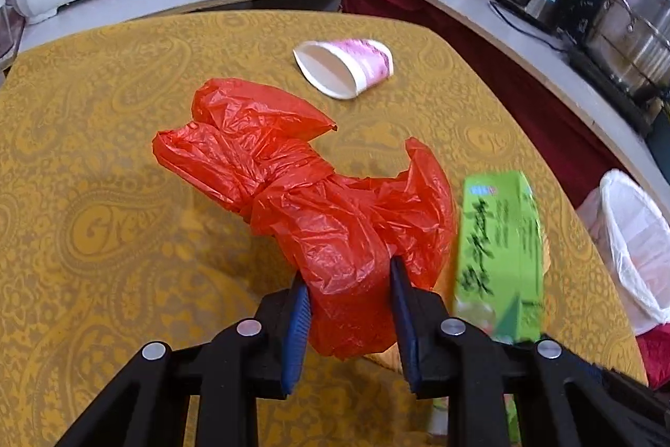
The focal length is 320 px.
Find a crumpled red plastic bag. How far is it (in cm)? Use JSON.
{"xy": [297, 182], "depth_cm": 12.0}
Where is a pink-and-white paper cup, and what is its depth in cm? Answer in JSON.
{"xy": [343, 69], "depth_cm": 29.4}
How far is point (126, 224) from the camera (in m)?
0.184
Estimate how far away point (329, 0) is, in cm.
65.7
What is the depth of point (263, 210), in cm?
11.4
